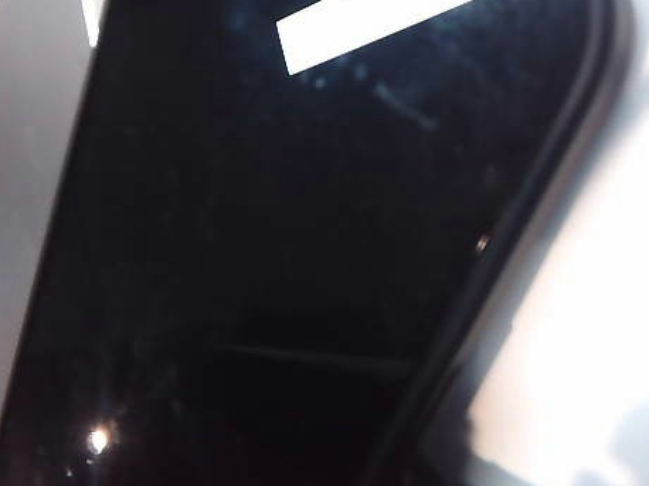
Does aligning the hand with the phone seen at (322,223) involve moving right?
Yes.

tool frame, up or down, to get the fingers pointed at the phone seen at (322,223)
Up.

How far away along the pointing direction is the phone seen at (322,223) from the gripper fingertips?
1.0 cm.

